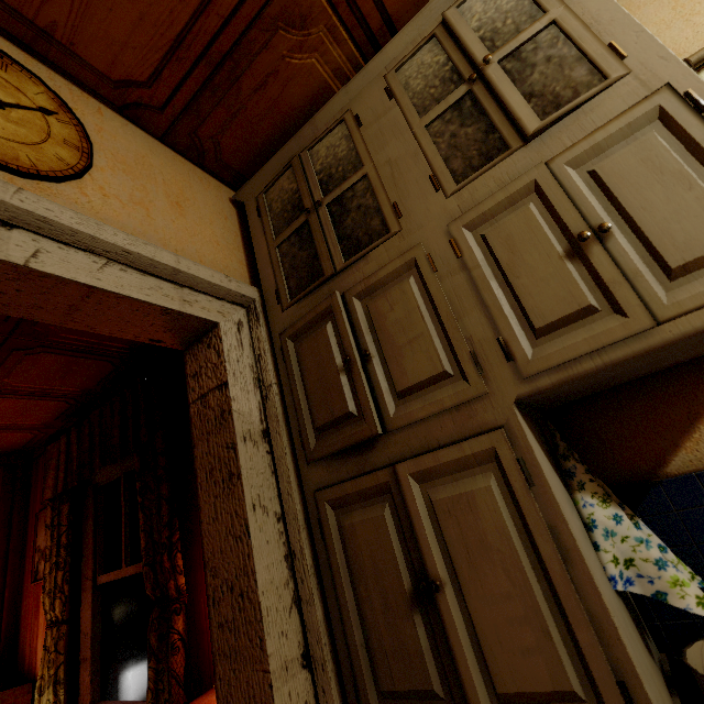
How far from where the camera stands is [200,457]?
3.78 ft

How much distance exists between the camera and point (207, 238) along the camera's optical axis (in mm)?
1383

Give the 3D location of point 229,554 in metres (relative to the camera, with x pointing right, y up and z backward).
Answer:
(-0.35, -0.58, -1.00)

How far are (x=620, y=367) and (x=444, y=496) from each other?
492mm

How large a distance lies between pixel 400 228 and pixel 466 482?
2.45 feet

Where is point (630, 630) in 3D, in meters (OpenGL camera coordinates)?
(0.58, -0.58, -0.74)

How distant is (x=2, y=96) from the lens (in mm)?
948

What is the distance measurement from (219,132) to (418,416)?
1.38m

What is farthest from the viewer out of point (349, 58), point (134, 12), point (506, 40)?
point (349, 58)

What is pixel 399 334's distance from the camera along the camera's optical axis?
1.01 meters

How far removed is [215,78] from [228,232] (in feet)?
1.75

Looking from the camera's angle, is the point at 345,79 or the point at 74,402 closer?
the point at 345,79

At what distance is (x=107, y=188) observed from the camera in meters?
1.10

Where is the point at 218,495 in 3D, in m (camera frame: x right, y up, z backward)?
(-0.41, -0.44, -1.07)

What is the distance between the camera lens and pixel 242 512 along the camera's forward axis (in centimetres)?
100

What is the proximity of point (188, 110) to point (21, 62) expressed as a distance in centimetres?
47

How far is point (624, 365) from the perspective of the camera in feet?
2.51

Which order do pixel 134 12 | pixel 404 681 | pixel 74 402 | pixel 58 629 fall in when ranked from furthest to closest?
pixel 74 402, pixel 58 629, pixel 134 12, pixel 404 681

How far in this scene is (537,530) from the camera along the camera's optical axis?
74 centimetres

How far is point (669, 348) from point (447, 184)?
68 cm

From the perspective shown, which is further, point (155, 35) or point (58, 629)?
point (58, 629)

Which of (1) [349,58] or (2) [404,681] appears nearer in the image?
(2) [404,681]

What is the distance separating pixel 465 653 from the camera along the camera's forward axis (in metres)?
0.76
